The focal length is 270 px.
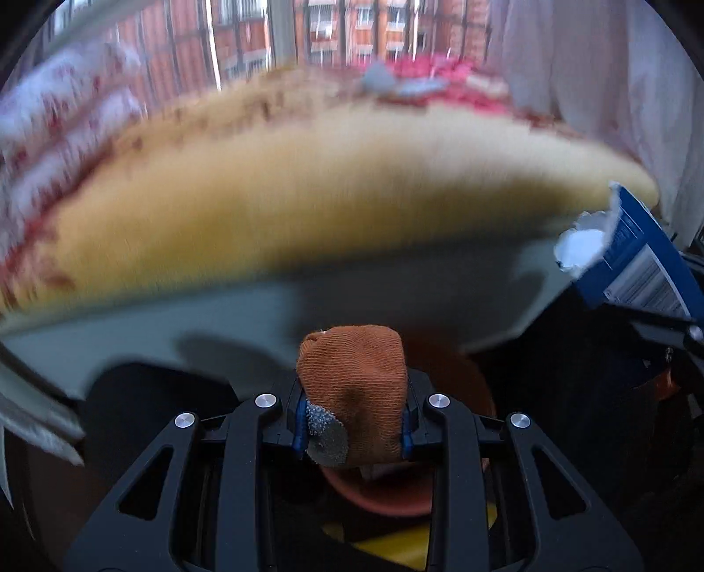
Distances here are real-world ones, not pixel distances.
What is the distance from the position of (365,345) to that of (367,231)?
100 millimetres

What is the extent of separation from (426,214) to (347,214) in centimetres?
5.3

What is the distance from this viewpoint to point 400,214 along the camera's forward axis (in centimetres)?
17.1

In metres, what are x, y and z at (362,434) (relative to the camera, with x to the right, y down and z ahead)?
(0.003, 0.047, 0.077)

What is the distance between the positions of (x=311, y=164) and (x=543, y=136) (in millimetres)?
306

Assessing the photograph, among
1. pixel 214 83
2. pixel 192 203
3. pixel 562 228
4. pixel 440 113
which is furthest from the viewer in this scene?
pixel 214 83

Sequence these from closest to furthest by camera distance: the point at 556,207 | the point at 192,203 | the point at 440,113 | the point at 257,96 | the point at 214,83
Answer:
the point at 192,203 → the point at 556,207 → the point at 440,113 → the point at 257,96 → the point at 214,83

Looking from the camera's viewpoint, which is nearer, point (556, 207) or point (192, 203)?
point (192, 203)

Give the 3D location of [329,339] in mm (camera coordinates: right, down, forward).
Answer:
(-8, 18, 88)

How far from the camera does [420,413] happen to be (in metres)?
0.07

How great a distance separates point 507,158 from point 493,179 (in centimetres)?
3.6

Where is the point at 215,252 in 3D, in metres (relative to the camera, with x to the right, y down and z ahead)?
(-0.088, -0.021, 0.156)

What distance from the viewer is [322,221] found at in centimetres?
16.3

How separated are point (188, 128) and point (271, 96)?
16.0 cm

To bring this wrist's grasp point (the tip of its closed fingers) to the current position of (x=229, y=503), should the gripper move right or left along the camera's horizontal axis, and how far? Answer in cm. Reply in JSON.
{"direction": "left", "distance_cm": 2.4}

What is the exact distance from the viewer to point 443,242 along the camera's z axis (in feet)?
0.70

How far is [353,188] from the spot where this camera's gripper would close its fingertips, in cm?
10.1

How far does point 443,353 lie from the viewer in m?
0.34

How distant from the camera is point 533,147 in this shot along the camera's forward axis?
20.3 centimetres

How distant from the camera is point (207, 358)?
32.3 centimetres

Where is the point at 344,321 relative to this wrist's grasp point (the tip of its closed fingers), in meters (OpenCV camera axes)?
(-0.011, 0.007, 0.182)

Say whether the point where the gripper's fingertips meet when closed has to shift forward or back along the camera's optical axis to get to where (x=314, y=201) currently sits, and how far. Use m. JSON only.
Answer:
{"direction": "forward", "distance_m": 0.029}

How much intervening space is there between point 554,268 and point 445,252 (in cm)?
22.4

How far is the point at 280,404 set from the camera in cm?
7.4

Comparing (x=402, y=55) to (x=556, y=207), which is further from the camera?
(x=402, y=55)

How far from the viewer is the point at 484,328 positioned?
1.364ft

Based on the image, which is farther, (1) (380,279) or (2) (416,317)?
(2) (416,317)
